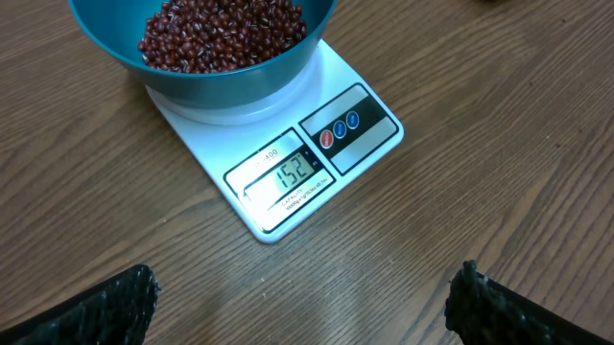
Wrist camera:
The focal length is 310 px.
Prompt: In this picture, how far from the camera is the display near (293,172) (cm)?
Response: around 23.9 centimetres

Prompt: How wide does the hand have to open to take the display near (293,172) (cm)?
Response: around 2.0 centimetres

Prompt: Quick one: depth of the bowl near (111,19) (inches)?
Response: around 8.2 inches

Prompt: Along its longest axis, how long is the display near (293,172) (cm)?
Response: around 5.2 centimetres

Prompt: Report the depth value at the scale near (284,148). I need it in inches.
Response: around 9.6 inches

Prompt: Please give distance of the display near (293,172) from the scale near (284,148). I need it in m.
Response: around 0.020 metres

